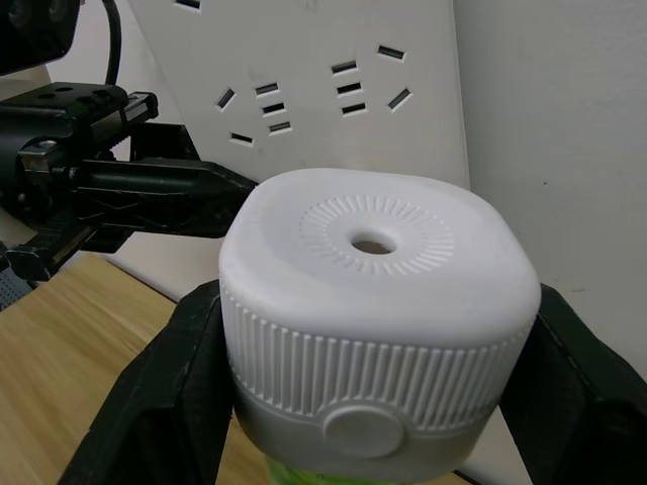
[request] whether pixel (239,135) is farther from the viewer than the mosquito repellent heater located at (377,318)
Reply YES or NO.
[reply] YES
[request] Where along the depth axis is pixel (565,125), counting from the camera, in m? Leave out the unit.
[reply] 0.151
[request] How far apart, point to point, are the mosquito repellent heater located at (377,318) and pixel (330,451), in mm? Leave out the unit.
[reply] 29
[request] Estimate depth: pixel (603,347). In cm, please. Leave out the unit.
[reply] 6.6
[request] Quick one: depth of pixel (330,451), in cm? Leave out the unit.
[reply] 6.9
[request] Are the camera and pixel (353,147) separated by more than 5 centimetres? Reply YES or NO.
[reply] YES
